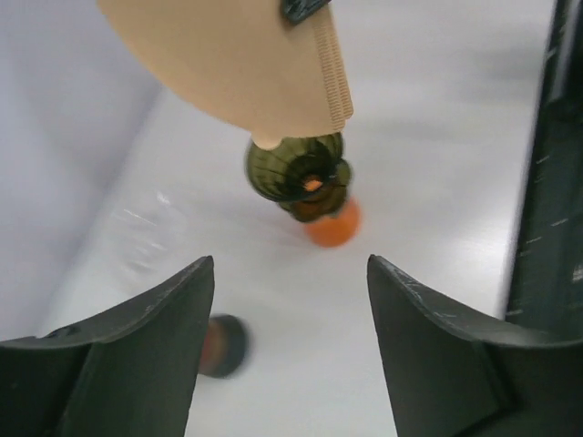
(1) How far away from the viewer does the spot at 54,179 sit?
Solution: Depth: 24.7 inches.
(2) Distance of the spot at 252,62 from the lens?
Solution: Its depth is about 7.8 inches.
(3) Tell me how far it is between the spot at 252,62 and the spot at 143,208.
Solution: roughly 21.6 inches
(4) Depth reading at the spot at 424,206?
Solution: 20.0 inches, roughly.
(5) How much distance separates the camera from the spot at 243,330?
Solution: It's roughly 20.2 inches from the lens.
(6) Depth of the spot at 290,365 from the viewer?
Solution: Roughly 19.2 inches.
